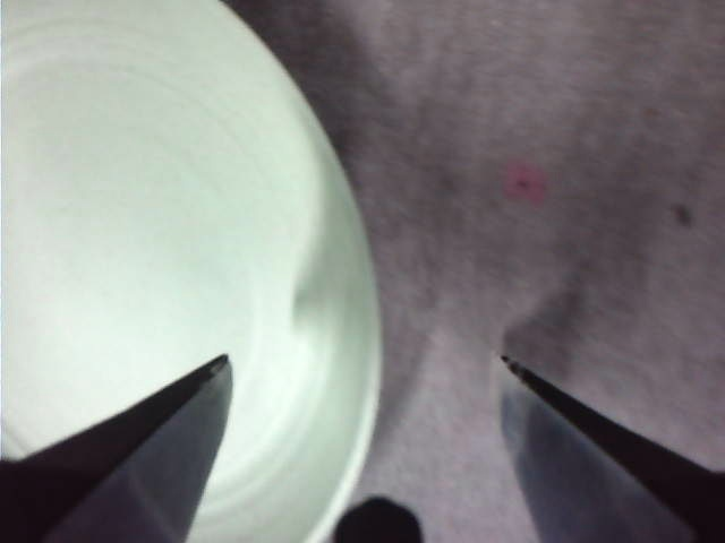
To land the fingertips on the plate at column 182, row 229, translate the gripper 2.4 inches left, 1.0 inches up and 1.7 inches forward.
